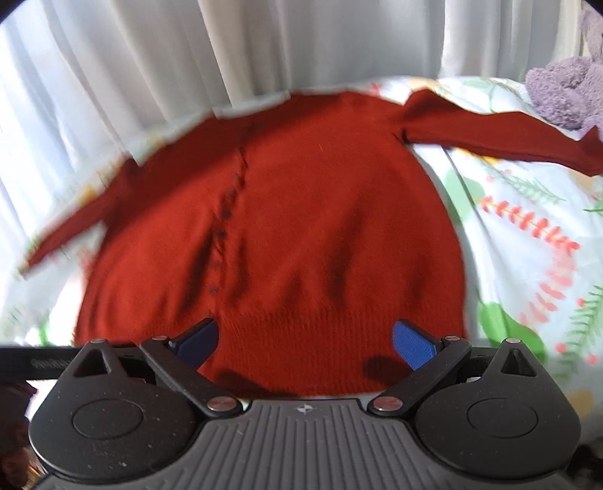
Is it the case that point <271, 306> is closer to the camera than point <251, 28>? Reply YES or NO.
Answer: YES
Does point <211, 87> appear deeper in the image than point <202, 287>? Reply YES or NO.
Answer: YES
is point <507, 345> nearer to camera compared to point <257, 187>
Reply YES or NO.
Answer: YES
